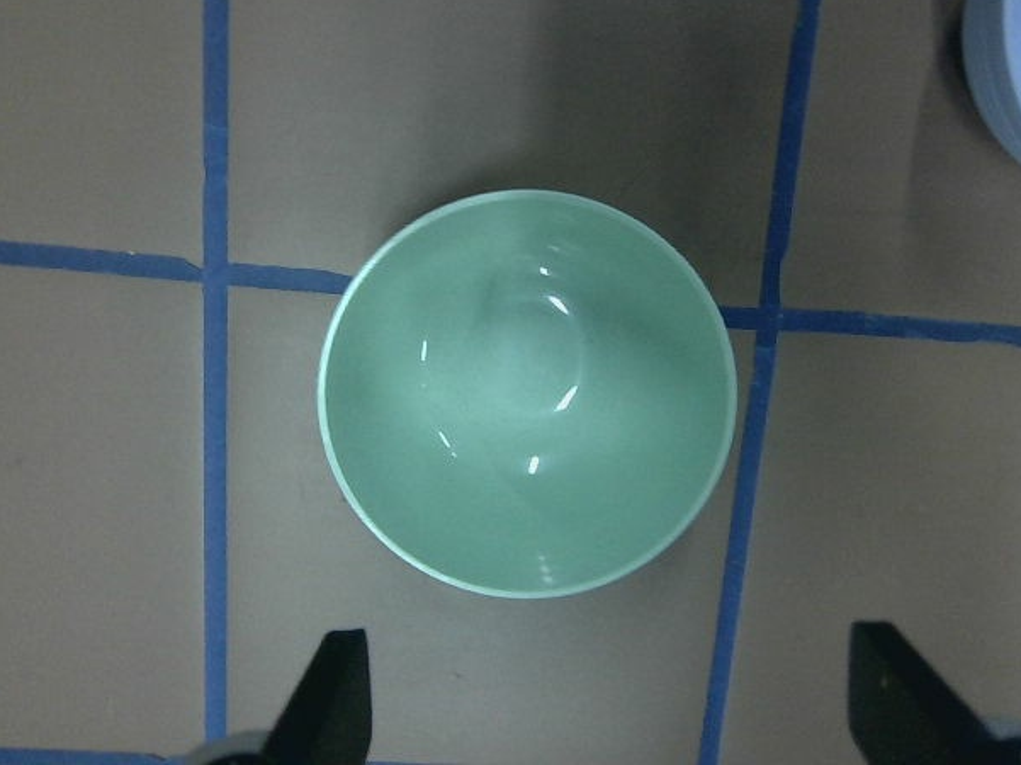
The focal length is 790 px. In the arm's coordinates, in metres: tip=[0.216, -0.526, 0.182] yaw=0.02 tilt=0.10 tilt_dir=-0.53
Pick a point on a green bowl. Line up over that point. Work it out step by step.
Green bowl: at (525, 391)
Going straight down, the gripper lands at: (536, 419)
Gap right in the image ≈ -0.005 m
Gap up in the image ≈ 0.012 m
Image right, in the arm's axes = (cos(yaw), sin(yaw)) = (cos(0.02), sin(0.02)) = (1.000, 0.020)
Image up, in the arm's axes = (-sin(yaw), cos(yaw)) = (-0.020, 1.000)
Move = gap right × image right + gap up × image up = -0.005 × (1.000, 0.020) + 0.012 × (-0.020, 1.000) = (-0.005, 0.012) m
Target = tip + move = (0.216, -0.526) + (-0.005, 0.012) = (0.211, -0.514) m
Length of the move = √((-0.005)² + 0.012²) = 0.013 m
Lined up to begin with (within 0.02 m)? 0.013 < 0.02, so yes
